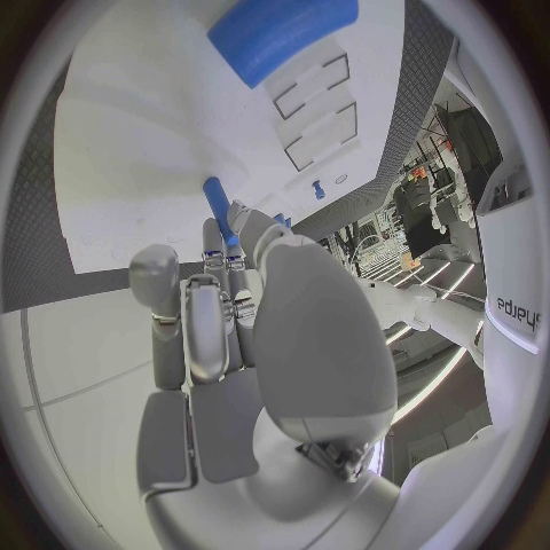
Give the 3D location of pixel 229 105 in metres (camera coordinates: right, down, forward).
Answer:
(-0.026, -0.087, 0.075)

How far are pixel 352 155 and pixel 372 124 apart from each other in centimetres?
4.7

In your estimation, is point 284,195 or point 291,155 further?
point 284,195

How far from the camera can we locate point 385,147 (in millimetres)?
168

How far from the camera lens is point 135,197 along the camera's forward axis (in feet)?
0.326

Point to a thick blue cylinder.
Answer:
[281, 34]

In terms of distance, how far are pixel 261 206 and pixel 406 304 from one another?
0.462 metres

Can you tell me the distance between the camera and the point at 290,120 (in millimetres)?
94

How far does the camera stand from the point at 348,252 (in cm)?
76.1

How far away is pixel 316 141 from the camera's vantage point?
0.113 m

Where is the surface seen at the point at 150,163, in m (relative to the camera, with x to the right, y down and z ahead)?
(-0.088, -0.066, 0.082)

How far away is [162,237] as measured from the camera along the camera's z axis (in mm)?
175

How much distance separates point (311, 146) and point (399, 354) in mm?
3512

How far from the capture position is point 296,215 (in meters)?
0.295

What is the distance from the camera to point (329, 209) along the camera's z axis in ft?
1.151

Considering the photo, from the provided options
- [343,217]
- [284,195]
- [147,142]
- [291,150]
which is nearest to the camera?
[147,142]

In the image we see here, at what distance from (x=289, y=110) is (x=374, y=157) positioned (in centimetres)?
18.2

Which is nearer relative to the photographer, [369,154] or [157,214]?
[157,214]

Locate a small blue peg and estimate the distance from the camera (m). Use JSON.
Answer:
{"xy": [217, 205], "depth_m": 0.127}
